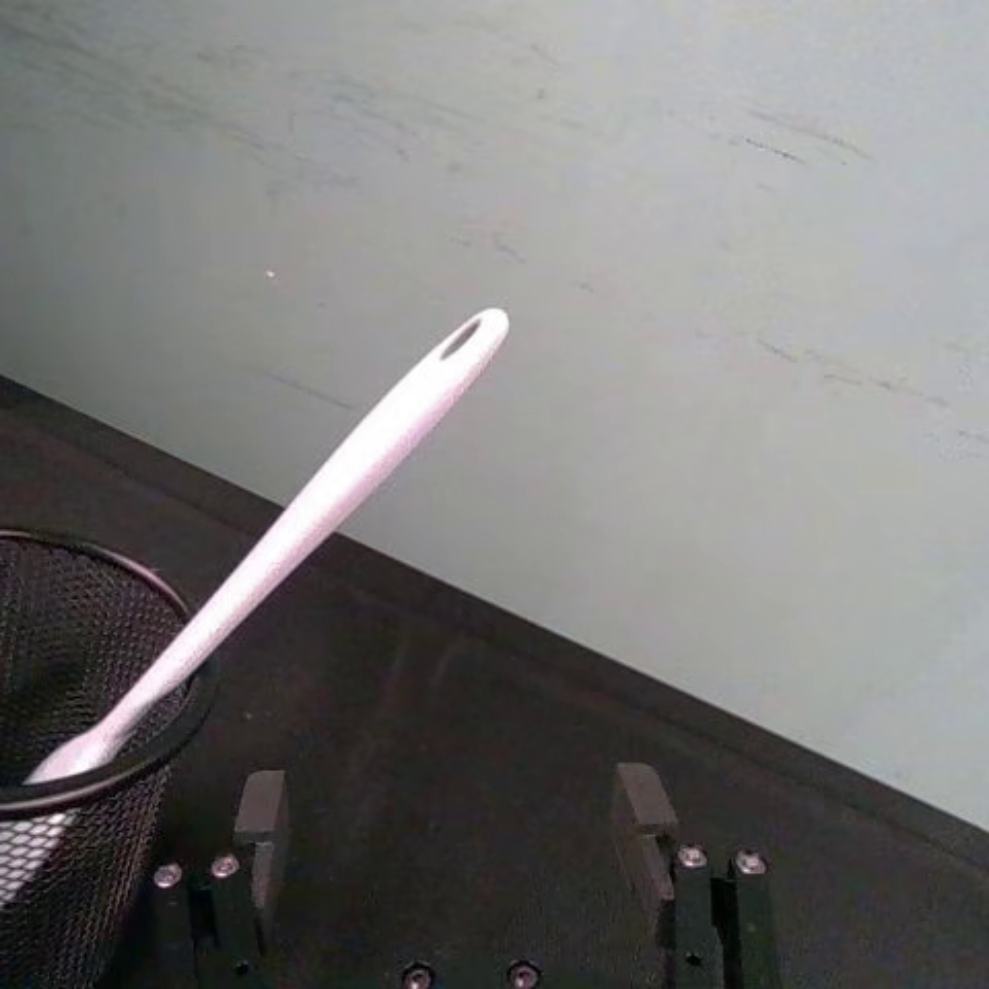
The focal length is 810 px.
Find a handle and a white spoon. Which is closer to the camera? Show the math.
Handle: at (398, 423), depth ≈ 16.7 cm
White spoon: at (9, 849), depth ≈ 14.5 cm
Depths: 14.5 < 16.7
Closer to the camera: white spoon
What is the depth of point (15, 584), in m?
0.208
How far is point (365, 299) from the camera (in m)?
0.719
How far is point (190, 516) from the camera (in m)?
0.419
